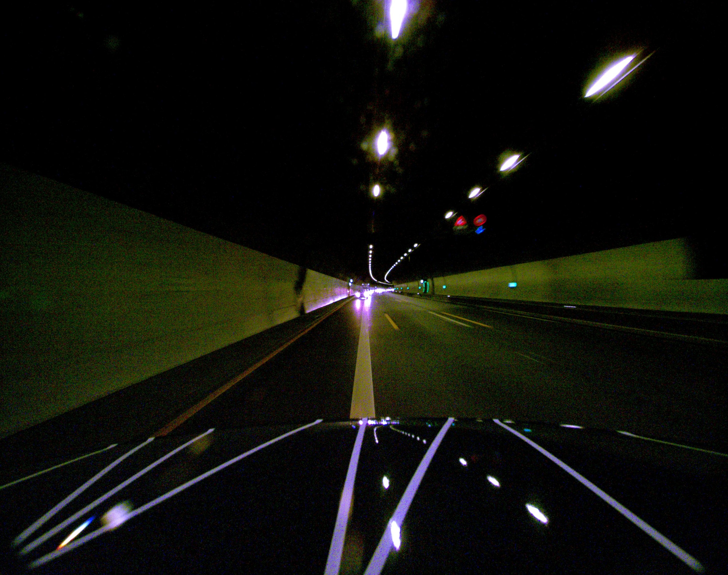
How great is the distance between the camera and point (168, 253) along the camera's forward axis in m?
5.29

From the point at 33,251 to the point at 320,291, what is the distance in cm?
1950

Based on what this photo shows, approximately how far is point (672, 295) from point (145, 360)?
58.2ft

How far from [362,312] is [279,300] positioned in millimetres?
6614

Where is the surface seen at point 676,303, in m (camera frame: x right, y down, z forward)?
(12.65, 0.56, 10.40)

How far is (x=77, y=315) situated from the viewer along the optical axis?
3690 millimetres

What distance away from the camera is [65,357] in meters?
3.50

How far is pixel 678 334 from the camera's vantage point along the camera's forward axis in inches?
236

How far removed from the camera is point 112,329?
4.18 m

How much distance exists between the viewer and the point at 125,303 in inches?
175

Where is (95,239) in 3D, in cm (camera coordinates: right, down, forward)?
(-406, -77, 386)

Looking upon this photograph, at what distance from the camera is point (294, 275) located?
14459mm

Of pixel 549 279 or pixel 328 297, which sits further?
pixel 328 297

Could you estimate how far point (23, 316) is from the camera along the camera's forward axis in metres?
3.11

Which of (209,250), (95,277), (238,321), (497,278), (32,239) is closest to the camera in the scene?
(32,239)

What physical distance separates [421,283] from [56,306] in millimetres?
59707

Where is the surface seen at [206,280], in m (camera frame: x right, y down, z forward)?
(-4.13, -0.27, 6.66)

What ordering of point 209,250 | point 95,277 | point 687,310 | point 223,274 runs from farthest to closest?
point 687,310 → point 223,274 → point 209,250 → point 95,277

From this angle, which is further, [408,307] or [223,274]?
[408,307]

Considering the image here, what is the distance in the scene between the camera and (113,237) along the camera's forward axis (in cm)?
413

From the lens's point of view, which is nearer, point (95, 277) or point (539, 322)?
point (95, 277)

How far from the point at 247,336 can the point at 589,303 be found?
17559 millimetres

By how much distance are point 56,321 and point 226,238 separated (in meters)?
4.13
